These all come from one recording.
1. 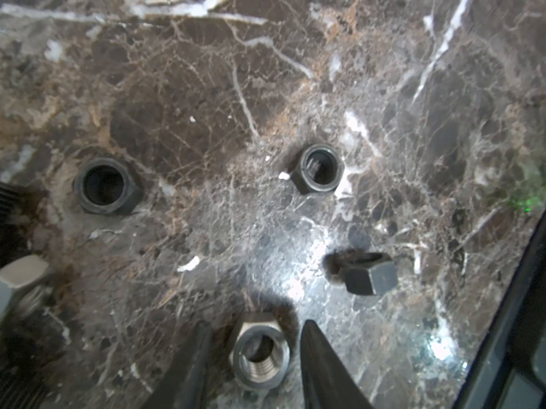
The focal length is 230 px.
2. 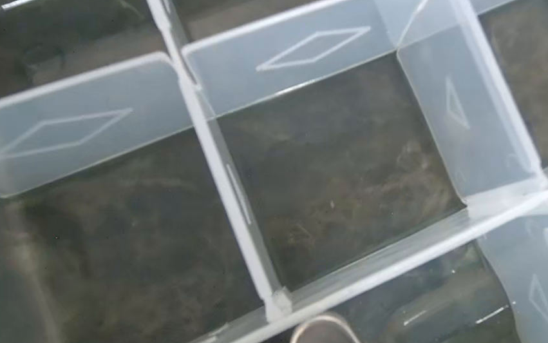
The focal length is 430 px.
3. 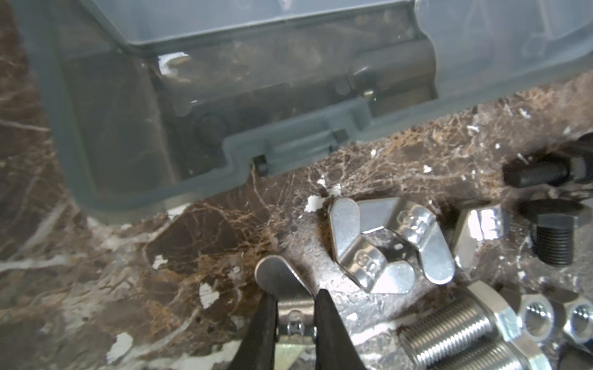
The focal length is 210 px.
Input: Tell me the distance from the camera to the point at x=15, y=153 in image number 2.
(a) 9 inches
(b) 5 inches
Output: b
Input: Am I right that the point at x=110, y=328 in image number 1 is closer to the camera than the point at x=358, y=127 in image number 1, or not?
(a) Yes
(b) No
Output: a
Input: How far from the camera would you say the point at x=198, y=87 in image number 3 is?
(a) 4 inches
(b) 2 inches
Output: a
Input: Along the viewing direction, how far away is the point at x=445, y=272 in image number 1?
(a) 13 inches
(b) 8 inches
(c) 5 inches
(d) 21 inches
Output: c
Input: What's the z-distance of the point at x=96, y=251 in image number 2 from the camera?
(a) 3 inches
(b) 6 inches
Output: b
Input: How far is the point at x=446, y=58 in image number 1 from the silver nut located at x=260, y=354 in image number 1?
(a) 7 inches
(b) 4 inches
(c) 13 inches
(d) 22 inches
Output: a
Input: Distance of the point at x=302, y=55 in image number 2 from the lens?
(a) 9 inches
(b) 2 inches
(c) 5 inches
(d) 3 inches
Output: c
